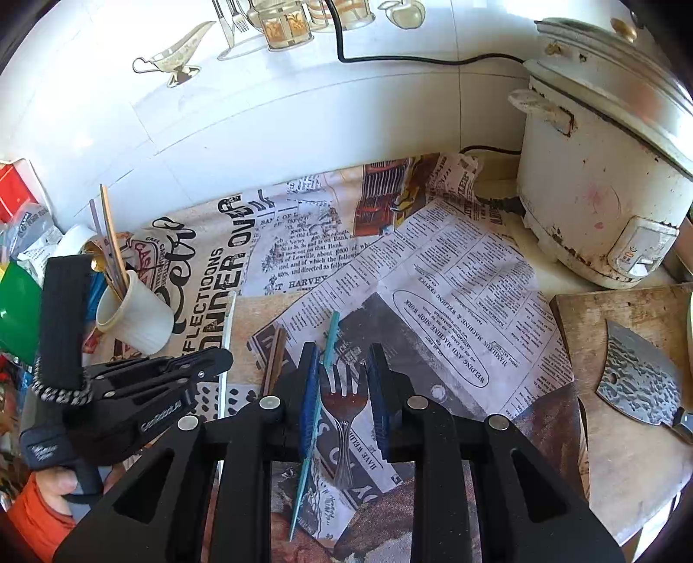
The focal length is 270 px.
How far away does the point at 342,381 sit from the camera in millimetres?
236

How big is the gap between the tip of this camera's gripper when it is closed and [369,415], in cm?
11.6

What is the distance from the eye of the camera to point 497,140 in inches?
11.80

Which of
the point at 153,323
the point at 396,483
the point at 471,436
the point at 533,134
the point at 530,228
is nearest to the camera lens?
the point at 471,436

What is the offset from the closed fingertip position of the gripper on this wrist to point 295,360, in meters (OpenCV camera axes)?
(-0.045, 0.038, 0.130)

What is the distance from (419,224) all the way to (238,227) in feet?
0.917

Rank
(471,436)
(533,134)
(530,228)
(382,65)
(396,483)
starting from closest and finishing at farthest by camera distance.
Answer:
(471,436)
(396,483)
(533,134)
(382,65)
(530,228)

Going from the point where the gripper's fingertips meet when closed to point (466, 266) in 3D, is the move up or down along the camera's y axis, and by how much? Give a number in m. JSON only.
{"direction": "up", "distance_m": 0.058}

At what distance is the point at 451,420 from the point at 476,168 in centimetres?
31.0

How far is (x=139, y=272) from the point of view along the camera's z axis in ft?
1.395

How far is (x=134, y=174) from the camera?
32.5cm

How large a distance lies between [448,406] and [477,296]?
0.116 metres

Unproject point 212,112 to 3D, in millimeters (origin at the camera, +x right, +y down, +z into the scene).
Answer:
(-170, -232, 273)

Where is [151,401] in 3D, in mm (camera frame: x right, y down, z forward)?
(-95, 58, 101)

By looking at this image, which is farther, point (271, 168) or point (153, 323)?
point (271, 168)

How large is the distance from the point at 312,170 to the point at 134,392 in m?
0.350

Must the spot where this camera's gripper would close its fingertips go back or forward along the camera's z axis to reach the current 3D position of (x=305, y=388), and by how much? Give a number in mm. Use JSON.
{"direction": "back", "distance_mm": 42}

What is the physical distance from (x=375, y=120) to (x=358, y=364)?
0.972 feet

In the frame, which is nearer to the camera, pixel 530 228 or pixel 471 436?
pixel 471 436

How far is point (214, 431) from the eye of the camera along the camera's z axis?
0.065 meters

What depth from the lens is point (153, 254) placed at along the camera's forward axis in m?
0.436

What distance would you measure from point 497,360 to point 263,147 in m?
0.382

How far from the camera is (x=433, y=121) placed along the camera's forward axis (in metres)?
0.294

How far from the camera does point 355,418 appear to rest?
0.214 metres

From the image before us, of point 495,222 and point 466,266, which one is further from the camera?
point 495,222

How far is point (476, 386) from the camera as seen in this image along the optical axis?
0.666 feet

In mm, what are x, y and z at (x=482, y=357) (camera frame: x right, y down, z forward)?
(134, 66, 217)
